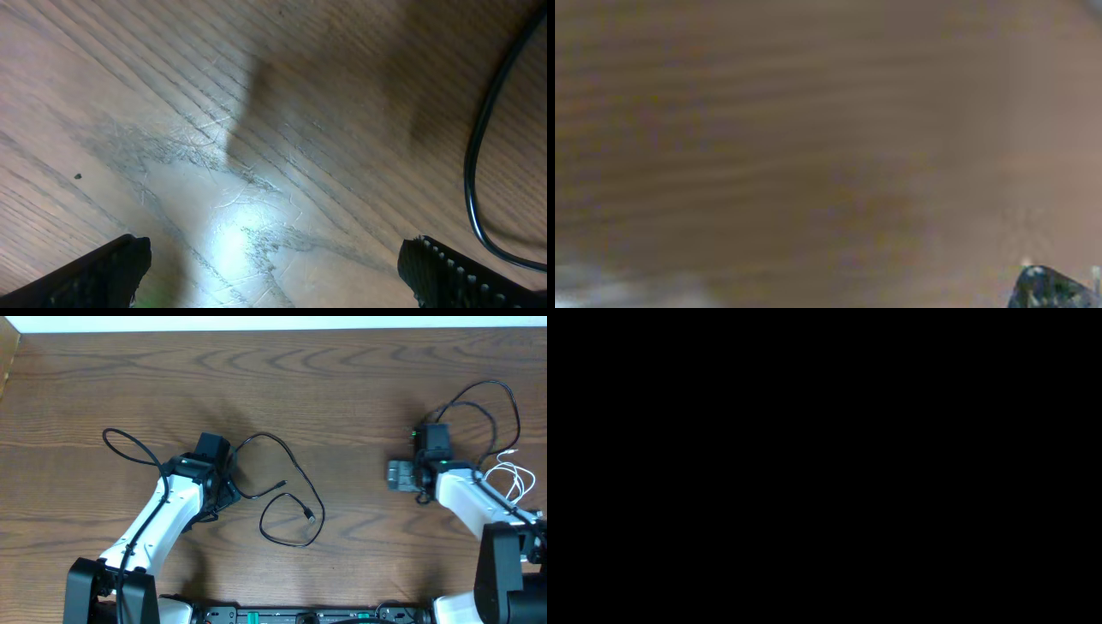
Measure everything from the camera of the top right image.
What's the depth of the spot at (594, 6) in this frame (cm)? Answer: The spot at (594, 6) sits about 9.0 cm away.
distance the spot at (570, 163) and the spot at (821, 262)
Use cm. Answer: About 5.0 cm.
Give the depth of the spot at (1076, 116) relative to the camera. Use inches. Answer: About 4.9 in.
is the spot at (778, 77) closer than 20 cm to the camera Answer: Yes
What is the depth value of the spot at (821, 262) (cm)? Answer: Depth: 11.2 cm.
